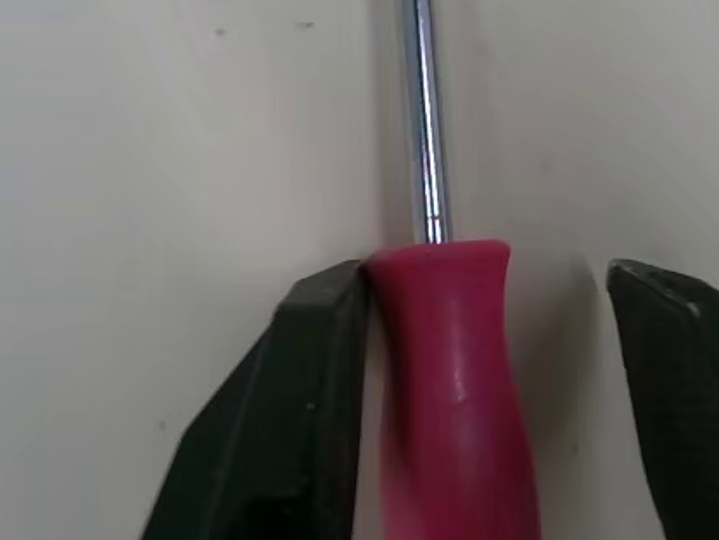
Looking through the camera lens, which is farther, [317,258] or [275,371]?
[317,258]

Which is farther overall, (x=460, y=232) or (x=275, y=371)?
(x=460, y=232)

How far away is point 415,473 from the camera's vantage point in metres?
0.085

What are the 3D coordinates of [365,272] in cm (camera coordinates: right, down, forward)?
(0.1, 0.0, 9.3)

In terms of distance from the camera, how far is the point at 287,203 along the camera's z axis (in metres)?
0.101

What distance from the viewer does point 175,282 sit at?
10.1 cm

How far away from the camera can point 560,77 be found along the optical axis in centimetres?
10.2

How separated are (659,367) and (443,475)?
2.9 centimetres

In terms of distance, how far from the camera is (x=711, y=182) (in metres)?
0.103

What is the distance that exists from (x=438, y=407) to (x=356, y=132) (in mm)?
42

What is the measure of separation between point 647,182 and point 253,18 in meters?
0.066

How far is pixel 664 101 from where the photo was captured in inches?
4.03

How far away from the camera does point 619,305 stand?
8.8 cm

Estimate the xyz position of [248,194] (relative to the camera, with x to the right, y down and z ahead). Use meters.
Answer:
(-0.016, -0.011, 0.101)

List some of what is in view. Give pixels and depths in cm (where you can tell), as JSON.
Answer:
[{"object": "desk", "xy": [68, 147]}, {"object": "screwdriver", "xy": [448, 372], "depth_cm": 8.5}]

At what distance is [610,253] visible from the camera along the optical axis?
0.102 m

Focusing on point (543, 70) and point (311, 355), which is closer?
point (311, 355)
